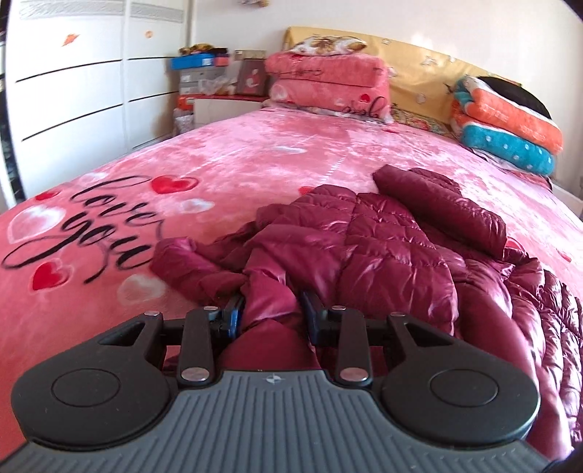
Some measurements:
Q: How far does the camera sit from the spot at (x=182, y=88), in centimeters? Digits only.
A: 158.5
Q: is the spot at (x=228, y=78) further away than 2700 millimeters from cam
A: no
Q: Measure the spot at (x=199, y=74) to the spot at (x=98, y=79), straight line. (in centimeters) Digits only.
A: 68.8
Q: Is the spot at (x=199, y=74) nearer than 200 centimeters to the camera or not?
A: yes
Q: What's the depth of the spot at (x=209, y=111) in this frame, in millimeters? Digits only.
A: 1519
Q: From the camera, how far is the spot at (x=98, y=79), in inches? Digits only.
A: 41.5
